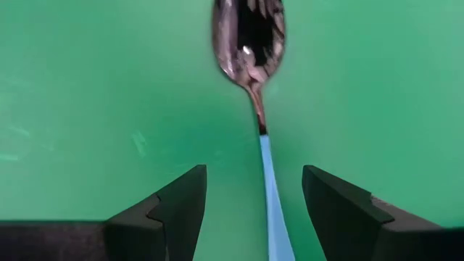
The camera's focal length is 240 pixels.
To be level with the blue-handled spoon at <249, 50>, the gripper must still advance 4.7 centimetres.
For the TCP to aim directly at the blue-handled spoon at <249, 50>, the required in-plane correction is 0.1 centimetres to the left and 5.2 centimetres up.
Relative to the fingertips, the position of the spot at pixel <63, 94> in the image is higher.
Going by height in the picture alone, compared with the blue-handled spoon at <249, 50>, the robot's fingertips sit lower.
